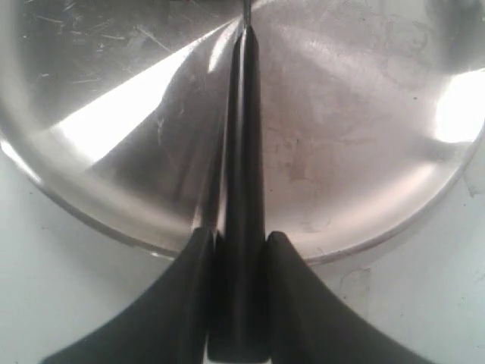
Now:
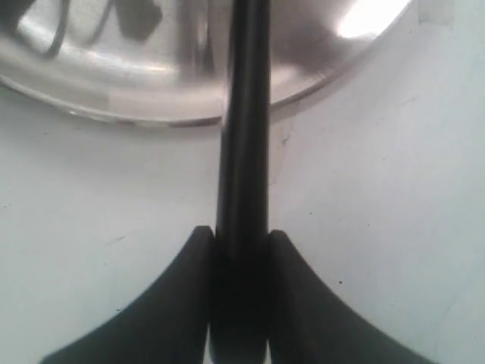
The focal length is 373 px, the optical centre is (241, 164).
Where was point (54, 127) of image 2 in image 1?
hidden
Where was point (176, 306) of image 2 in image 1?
on the gripper
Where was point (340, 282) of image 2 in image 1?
out of view
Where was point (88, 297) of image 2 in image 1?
out of view
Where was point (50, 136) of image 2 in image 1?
hidden
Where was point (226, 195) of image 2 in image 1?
moved
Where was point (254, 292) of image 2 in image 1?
on the gripper
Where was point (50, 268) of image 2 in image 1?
out of view
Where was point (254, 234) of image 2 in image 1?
on the gripper
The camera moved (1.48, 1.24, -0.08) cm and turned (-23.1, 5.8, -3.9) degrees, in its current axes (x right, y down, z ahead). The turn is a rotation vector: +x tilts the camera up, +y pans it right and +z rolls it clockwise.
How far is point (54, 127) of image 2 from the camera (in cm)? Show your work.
Match in image 1: hidden, so can't triangulate
Depth ≈ 15.3 cm
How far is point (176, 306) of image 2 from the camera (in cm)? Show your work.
Match in image 1: it moves with the camera, so can't triangulate
Depth ≈ 7.5 cm
